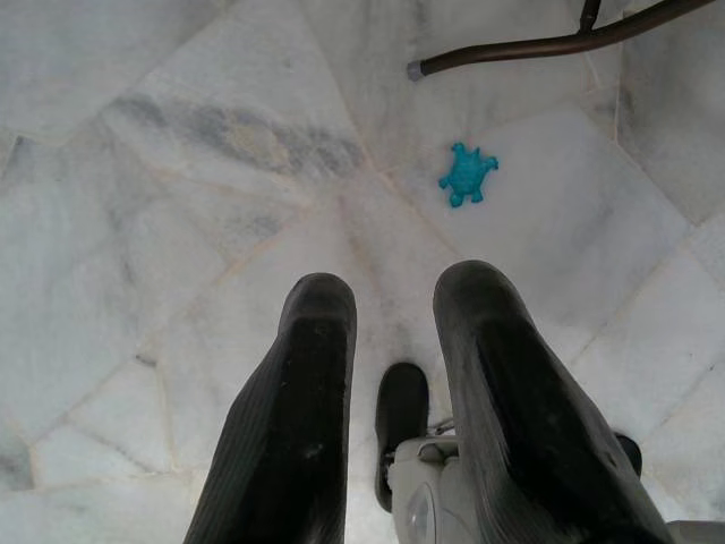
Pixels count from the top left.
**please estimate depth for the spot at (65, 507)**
Maybe 634 mm.

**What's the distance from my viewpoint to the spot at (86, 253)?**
The camera is 666 mm from the spot at (86, 253).

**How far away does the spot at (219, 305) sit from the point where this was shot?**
Looks like 655 mm.

